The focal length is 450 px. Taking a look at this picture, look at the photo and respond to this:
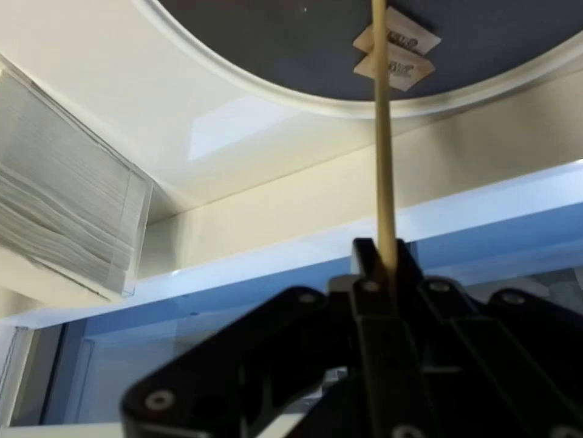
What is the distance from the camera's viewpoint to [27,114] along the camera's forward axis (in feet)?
1.56

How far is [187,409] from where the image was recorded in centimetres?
8.3

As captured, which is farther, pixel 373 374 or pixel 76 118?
pixel 76 118

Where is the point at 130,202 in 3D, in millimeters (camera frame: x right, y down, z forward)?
(-220, -22, 612)

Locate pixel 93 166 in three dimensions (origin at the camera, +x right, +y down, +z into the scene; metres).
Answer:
(-0.247, -0.066, 0.560)

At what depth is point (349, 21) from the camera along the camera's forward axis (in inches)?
14.90

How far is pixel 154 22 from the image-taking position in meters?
0.37

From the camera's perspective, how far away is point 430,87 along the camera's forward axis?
44.6 cm

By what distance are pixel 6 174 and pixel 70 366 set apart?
846 millimetres

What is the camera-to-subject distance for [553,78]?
0.47 metres

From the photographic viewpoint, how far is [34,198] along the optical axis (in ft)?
1.54

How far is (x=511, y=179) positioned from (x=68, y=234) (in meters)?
0.49

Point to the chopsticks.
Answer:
(382, 151)

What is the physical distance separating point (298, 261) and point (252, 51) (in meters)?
0.34

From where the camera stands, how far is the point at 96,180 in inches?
22.09

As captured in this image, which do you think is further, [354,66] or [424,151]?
[424,151]

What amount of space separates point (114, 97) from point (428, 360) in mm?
475
